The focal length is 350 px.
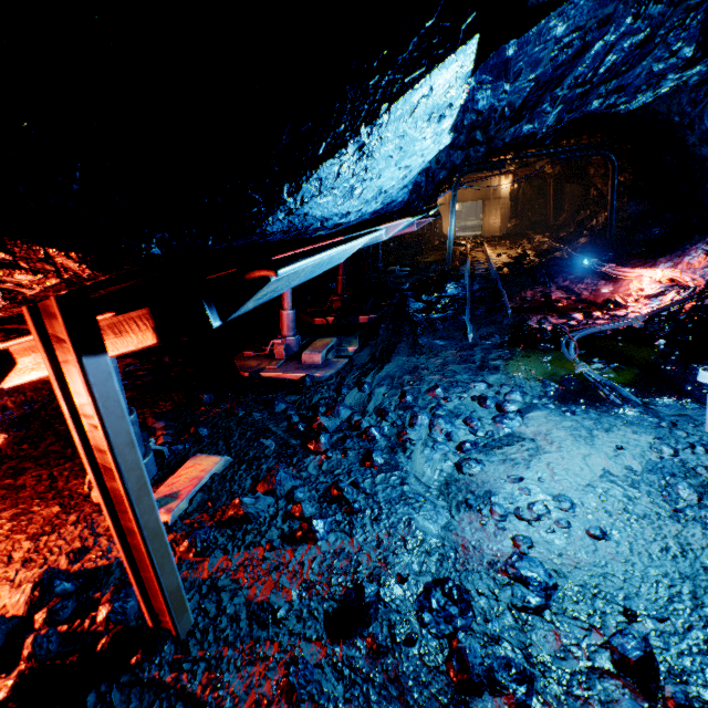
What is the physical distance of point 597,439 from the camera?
3.54m

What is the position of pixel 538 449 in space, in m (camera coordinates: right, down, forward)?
(1.83, 0.95, 3.52)

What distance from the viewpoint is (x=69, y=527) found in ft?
9.48

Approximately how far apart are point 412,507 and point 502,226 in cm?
2448

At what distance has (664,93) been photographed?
718 centimetres

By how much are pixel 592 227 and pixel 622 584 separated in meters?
15.3

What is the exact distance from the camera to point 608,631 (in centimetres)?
199

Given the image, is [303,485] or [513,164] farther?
[513,164]

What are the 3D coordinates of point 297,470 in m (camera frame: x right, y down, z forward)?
(-0.55, 1.12, 3.41)

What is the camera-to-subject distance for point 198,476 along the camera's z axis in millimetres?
3229

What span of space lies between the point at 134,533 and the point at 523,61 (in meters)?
6.21

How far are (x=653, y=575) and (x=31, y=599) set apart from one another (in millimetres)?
3919

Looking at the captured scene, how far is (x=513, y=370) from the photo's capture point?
530cm

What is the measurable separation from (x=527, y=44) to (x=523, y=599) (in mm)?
5842

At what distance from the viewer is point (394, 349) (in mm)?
6406

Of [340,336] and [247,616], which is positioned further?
[340,336]

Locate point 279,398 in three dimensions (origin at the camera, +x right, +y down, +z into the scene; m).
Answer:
(-1.00, 0.60, 4.73)

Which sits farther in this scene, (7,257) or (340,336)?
(340,336)

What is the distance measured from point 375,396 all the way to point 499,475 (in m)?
2.02

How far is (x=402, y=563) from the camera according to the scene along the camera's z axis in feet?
8.04

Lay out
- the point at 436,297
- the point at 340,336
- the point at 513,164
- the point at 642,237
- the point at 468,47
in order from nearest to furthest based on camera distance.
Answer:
the point at 468,47 < the point at 340,336 < the point at 436,297 < the point at 642,237 < the point at 513,164

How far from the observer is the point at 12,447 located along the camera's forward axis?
412 cm

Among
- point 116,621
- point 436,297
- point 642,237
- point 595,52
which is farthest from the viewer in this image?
point 642,237
